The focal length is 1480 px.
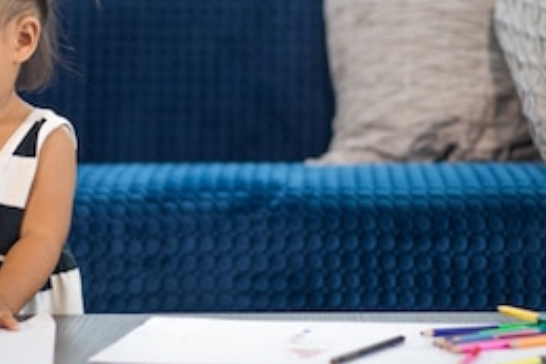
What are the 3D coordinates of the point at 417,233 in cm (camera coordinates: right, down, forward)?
(17, 6, 178)

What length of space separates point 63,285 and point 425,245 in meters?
0.49

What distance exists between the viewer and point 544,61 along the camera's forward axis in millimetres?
2066

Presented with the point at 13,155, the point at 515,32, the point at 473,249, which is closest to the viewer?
the point at 13,155

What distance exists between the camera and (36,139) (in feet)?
4.84

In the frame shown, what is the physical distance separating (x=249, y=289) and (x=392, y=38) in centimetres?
67

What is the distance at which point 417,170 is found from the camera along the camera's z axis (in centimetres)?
198

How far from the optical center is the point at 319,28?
2.43 metres

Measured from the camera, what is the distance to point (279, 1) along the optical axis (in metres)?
2.44

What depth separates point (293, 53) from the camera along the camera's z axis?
2408 millimetres

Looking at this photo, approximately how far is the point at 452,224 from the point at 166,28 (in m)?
0.79

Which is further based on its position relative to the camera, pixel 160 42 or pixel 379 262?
pixel 160 42

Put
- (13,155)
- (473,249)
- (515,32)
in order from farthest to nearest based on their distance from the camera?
1. (515,32)
2. (473,249)
3. (13,155)

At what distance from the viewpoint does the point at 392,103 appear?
7.40ft

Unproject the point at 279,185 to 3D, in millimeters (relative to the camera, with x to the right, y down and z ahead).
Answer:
(8, 4, 1878)

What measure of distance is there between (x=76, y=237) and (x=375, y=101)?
647mm

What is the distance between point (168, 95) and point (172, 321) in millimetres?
1218

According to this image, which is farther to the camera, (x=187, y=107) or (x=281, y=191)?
(x=187, y=107)

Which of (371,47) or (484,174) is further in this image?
(371,47)

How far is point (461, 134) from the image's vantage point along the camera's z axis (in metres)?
2.23

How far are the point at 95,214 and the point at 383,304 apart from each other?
37cm

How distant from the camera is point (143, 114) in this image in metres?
2.36

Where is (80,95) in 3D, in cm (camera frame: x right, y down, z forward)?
(-31, -14, 236)
